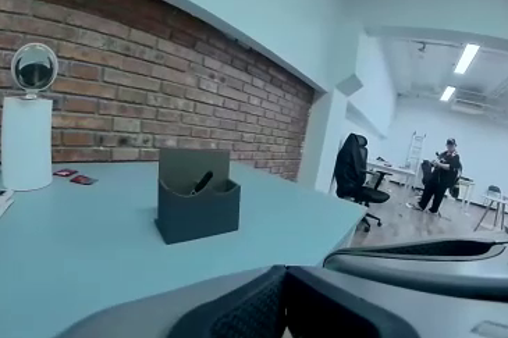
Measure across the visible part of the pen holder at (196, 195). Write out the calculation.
Physical size ≈ 15.8 cm
Opposite edges: (157, 196), (240, 196)
Size in the image = 240 − 157 = 83 px
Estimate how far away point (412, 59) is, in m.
3.464
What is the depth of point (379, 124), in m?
3.942
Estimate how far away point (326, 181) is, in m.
2.042
